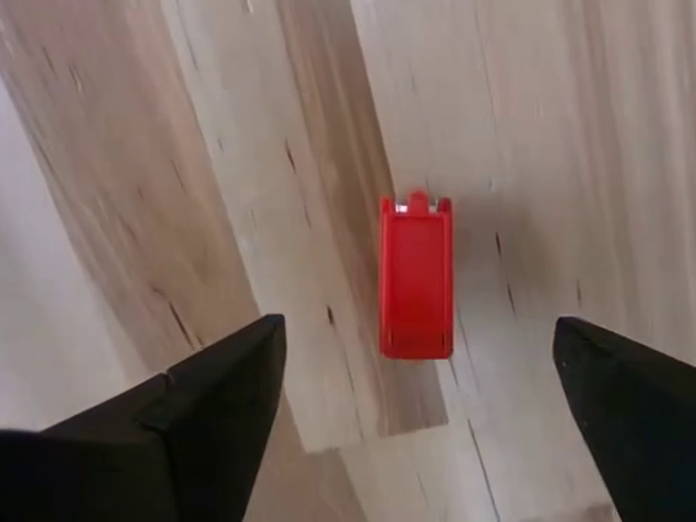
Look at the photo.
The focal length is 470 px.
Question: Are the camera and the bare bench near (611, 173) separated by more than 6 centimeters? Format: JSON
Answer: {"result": true}

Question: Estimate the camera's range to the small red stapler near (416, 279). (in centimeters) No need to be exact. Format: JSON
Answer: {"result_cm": 11}

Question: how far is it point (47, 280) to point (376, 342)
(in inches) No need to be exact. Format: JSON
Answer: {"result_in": 4}

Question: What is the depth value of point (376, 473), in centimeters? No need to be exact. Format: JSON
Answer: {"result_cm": 14}

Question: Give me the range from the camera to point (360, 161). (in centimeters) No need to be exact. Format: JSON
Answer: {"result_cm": 12}

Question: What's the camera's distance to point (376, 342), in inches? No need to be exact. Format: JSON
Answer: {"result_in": 5}

